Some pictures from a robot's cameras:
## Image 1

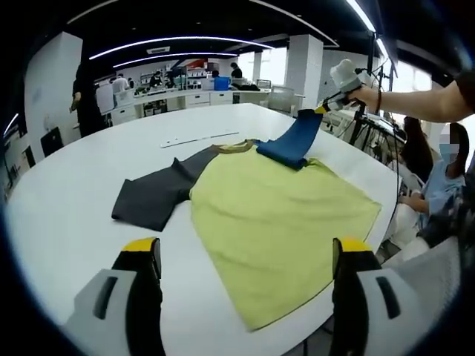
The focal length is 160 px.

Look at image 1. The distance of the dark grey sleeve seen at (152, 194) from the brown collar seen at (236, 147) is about 0.274 m.
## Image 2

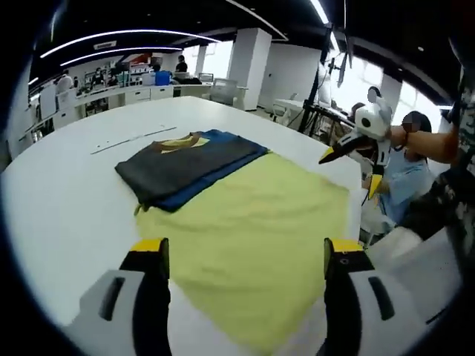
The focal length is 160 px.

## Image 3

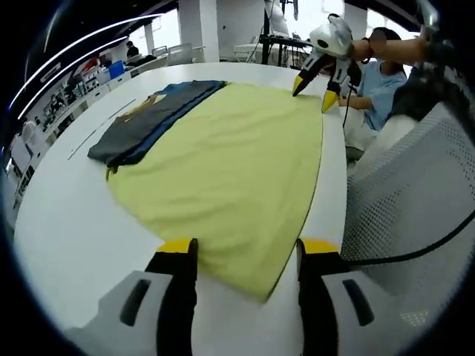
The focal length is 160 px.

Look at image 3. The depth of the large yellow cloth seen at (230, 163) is 0.174 m.
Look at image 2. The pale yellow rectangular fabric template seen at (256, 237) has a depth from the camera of 0.192 m.
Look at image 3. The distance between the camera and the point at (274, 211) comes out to 0.137 m.
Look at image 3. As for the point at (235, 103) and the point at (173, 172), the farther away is the point at (235, 103).
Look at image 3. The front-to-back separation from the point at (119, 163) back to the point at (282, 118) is 0.061 m.
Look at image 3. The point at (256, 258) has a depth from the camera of 0.111 m.
